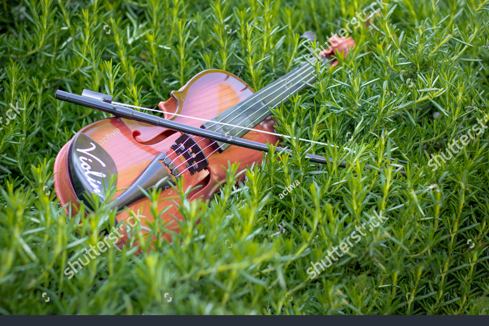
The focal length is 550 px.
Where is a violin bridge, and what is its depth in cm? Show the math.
Pixel: (191, 153)
Endpoints: (179, 137), (203, 169)
Span in the image = √((203 - 179)² + (169 - 137)²) = 40 px
Actual span ≈ 4.5 cm
Distance from the camera = focal length × actual span / span in the image = 550 × 4.5 / 40 = 61.9 cm
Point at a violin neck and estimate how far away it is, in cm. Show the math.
Pixel: (262, 103)
Endpoints: (215, 131), (326, 59)
Span in the image = √((326 - 215)² + (131 - 59)²) = 132 px
Actual span ≈ 15.9 cm
Distance from the camera = focal length × actual span / span in the image = 550 × 15.9 / 132 = 66.2 cm
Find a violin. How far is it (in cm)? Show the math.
Pixel: (175, 140)
Endpoints: (56, 190), (354, 47)
Span in the image = √((354 - 56)² + (190 - 47)²) = 331 px
Actual span ≈ 37.3 cm
Distance from the camera = focal length × actual span / span in the image = 550 × 37.3 / 331 = 62.0 cm
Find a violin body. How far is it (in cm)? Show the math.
Pixel: (158, 141)
Endpoints: (55, 187), (269, 113)
Span in the image = √((269 - 55)² + (187 - 113)²) = 226 px
Actual span ≈ 25.5 cm
Distance from the camera = focal length × actual span / span in the image = 550 × 25.5 / 226 = 62.1 cm
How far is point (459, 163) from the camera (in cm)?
63.6
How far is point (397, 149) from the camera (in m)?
0.669
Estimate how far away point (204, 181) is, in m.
0.623
